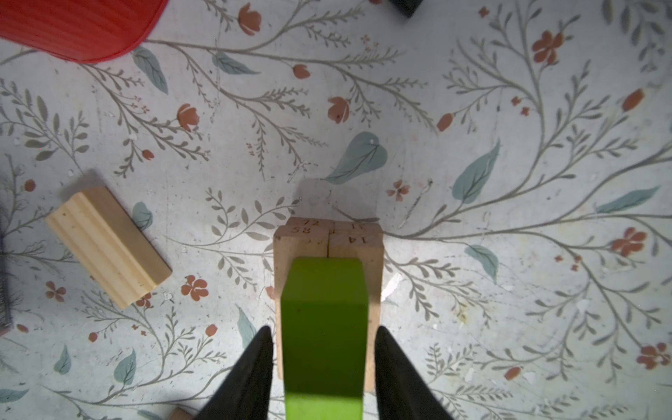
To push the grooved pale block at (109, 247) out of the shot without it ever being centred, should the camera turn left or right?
right
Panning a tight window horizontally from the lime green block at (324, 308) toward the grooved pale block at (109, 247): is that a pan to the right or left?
left
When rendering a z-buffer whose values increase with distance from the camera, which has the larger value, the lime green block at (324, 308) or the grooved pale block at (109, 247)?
the grooved pale block
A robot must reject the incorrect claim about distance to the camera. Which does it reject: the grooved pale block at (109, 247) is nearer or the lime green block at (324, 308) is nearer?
the grooved pale block is nearer
